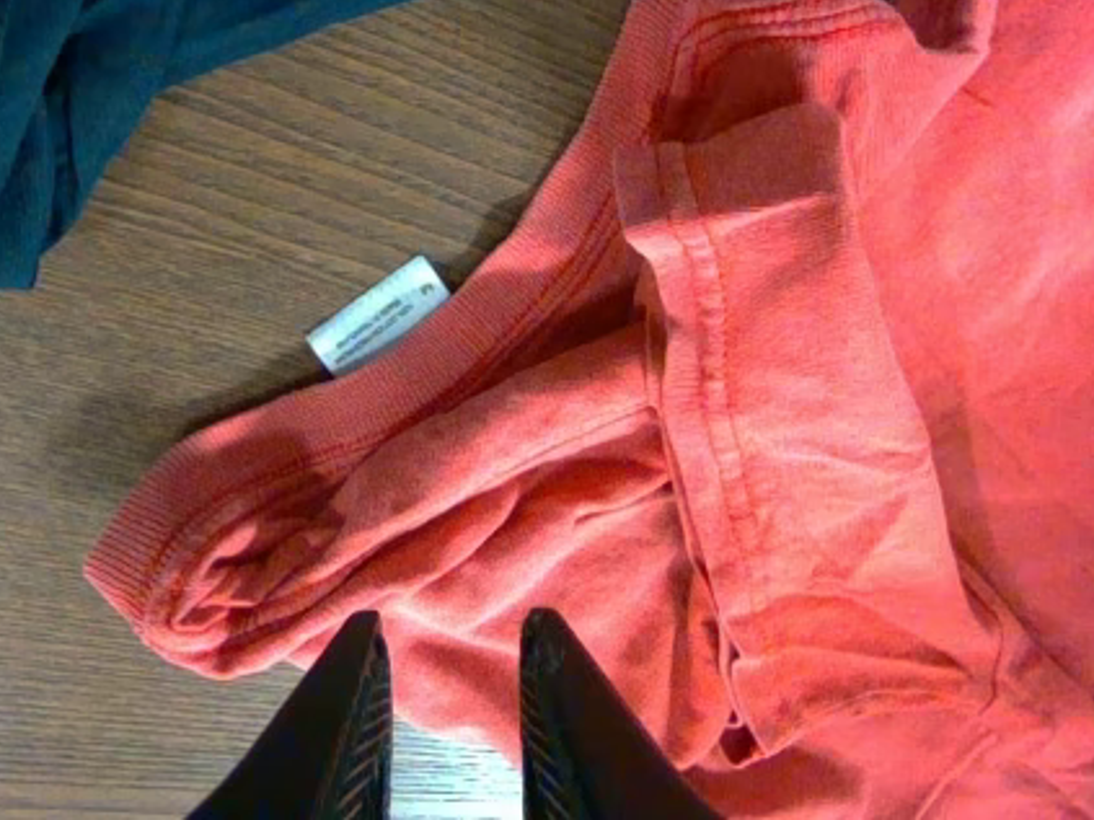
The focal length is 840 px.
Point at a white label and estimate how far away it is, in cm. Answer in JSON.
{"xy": [378, 314], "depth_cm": 19.6}
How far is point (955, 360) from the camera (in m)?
0.240
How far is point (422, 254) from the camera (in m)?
0.195
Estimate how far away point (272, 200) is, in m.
0.182
